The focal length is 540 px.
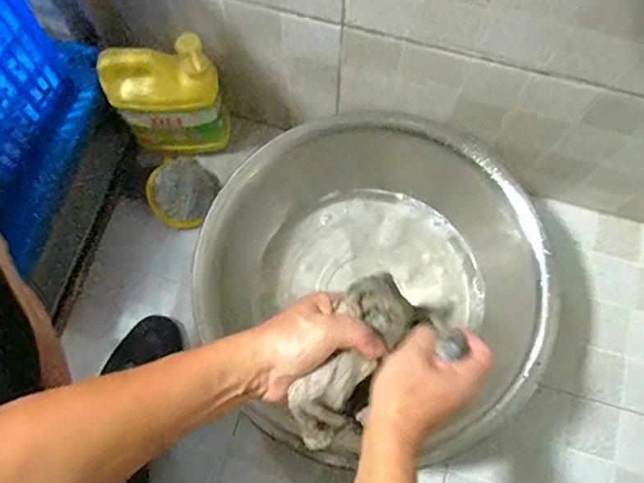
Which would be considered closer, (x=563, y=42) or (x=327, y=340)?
(x=327, y=340)

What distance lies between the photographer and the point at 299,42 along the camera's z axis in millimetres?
691

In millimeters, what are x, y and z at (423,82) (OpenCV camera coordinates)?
(128, -201, 686)

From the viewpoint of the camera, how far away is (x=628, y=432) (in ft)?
2.559

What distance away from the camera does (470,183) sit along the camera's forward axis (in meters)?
0.797

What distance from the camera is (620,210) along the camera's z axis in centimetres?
84.1

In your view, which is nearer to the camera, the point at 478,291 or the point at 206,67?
the point at 206,67

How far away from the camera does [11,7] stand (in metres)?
0.580

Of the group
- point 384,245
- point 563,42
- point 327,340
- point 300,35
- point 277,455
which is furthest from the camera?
point 384,245

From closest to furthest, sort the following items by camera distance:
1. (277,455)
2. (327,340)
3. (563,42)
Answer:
(327,340) < (563,42) < (277,455)

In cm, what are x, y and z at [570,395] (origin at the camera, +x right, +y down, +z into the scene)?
(37.2, 23.0, 80.9)

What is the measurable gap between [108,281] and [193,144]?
246 mm

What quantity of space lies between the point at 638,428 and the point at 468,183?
42.9 centimetres

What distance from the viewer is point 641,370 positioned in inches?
32.51

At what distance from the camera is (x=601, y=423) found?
78.4 centimetres

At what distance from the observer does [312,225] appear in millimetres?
852

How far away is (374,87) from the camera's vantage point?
0.724 metres

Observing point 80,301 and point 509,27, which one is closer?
point 509,27

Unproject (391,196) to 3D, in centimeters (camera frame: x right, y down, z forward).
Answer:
(11.0, -7.2, 85.6)

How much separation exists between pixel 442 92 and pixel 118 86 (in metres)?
0.424

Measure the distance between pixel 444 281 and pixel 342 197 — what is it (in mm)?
207

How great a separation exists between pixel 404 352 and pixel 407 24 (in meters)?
0.363

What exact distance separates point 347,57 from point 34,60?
0.376m
